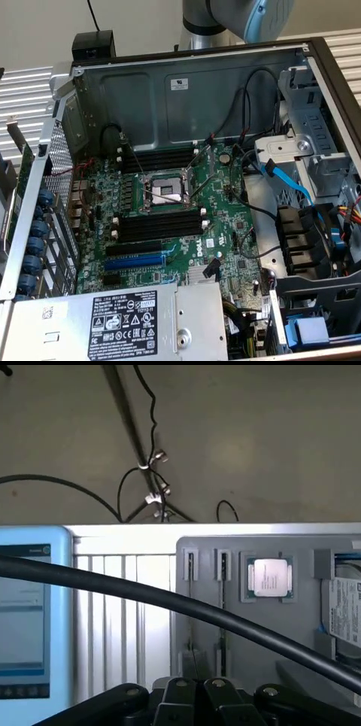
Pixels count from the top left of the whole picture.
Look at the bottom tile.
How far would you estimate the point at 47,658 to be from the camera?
0.309 meters

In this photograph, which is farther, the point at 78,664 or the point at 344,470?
the point at 344,470

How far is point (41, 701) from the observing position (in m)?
0.300

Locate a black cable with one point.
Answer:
(157, 594)

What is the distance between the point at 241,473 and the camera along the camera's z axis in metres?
1.237

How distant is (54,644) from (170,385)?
122.7 centimetres

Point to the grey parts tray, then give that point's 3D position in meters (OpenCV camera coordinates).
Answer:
(278,624), at (0.114, 0.093, 0.347)

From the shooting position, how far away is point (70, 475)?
47.77 inches

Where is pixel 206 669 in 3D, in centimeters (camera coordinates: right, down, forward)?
(1.2, 5.6, 13.2)

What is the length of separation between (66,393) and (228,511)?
84.8cm

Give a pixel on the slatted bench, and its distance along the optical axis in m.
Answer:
(118, 613), 0.350 m

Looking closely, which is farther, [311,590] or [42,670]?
[311,590]

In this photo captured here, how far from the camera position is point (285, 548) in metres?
0.352

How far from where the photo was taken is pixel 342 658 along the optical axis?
0.300m

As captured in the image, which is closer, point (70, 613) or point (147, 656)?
point (70, 613)

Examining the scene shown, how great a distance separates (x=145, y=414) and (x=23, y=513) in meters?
0.652

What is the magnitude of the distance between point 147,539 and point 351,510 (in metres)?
1.159

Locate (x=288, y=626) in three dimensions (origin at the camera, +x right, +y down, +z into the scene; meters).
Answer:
(0.126, 0.094, 0.347)

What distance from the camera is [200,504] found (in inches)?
48.06

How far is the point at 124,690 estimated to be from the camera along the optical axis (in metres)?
0.103
